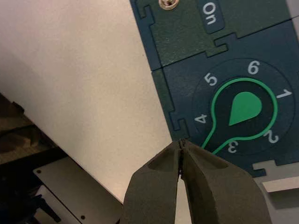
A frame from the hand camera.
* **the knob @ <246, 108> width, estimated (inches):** 0.8
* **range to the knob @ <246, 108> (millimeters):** 132
